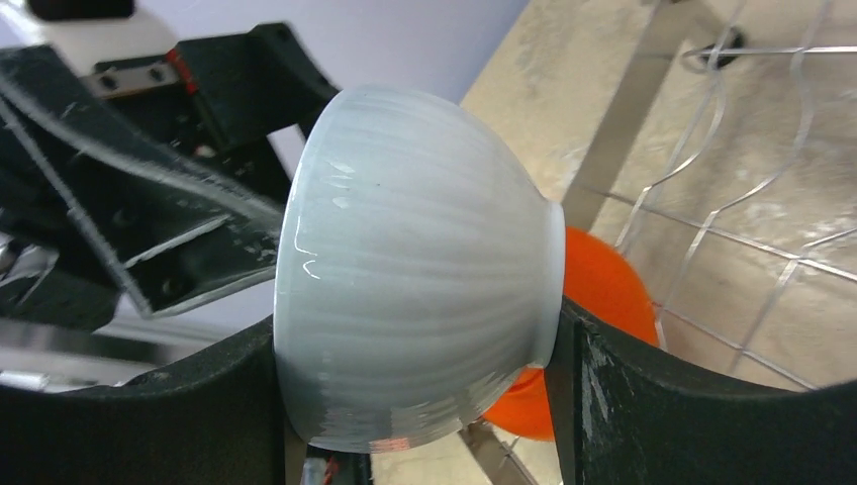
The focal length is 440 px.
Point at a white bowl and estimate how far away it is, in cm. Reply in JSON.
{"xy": [417, 298], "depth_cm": 9.5}
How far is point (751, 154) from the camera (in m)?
0.23
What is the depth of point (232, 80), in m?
0.20
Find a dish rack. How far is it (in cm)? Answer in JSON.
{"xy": [739, 192], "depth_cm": 23.5}
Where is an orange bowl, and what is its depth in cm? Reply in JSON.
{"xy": [602, 285], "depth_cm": 20.4}
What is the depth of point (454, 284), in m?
0.10
